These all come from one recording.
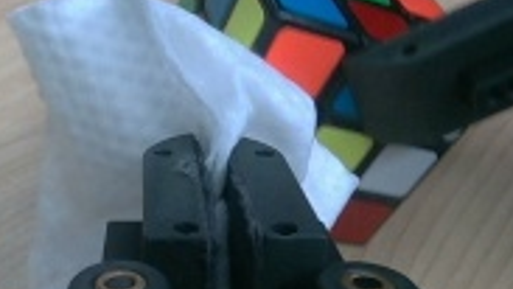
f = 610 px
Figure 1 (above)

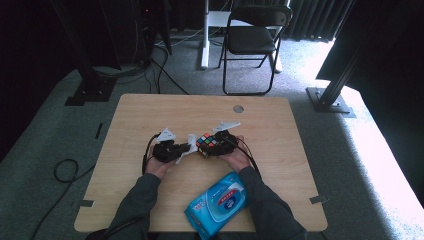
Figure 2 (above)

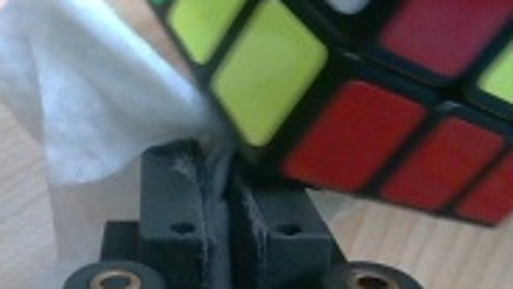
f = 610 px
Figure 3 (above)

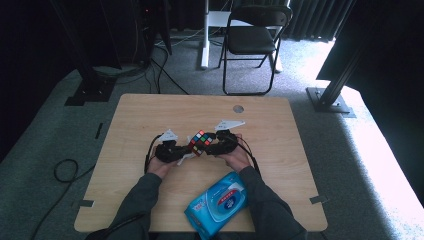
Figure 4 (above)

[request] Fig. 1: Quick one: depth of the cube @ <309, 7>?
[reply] The cube @ <309, 7> lies at roughly 12.1 cm from the camera.
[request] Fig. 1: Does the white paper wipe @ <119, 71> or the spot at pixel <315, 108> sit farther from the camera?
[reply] Of the white paper wipe @ <119, 71> and the spot at pixel <315, 108>, the one with the larger depth is the spot at pixel <315, 108>.
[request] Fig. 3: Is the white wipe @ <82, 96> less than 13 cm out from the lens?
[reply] yep
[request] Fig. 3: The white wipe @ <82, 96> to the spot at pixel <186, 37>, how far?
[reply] A string stretched from the white wipe @ <82, 96> to the spot at pixel <186, 37> would measure 1.9 cm.
